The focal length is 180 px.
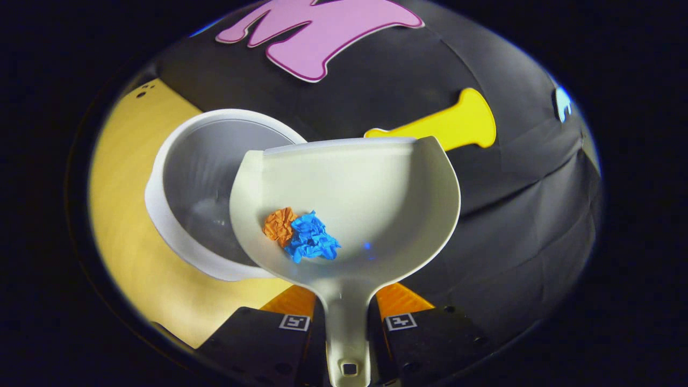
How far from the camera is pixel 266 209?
0.532ft

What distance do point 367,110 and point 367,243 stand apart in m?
0.290

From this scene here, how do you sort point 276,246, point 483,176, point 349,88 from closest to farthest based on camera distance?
point 276,246
point 349,88
point 483,176

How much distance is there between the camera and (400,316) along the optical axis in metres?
0.064

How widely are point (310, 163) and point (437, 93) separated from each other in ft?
0.947

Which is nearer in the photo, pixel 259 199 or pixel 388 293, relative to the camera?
pixel 388 293

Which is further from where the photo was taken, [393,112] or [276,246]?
[393,112]

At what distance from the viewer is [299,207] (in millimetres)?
162

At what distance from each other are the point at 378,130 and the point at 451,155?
0.181 meters

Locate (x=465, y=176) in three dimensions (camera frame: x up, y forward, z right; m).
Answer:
(0.064, 0.361, 0.312)

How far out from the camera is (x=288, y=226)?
0.487 feet

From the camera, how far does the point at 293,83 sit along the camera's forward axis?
0.871 feet

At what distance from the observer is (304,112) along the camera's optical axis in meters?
0.324

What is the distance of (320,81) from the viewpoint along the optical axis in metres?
0.260

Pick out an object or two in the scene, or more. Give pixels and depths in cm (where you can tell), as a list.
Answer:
- orange paper ball (278,226): 14.8 cm
- pale dustpan (376,183): 16.2 cm
- blue paper ball (311,239): 14.1 cm
- white garbage bin (185,183)

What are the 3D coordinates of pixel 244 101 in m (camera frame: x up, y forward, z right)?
(0.266, 0.305, -0.243)

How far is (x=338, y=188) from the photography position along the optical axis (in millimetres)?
163

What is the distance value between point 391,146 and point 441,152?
0.052m
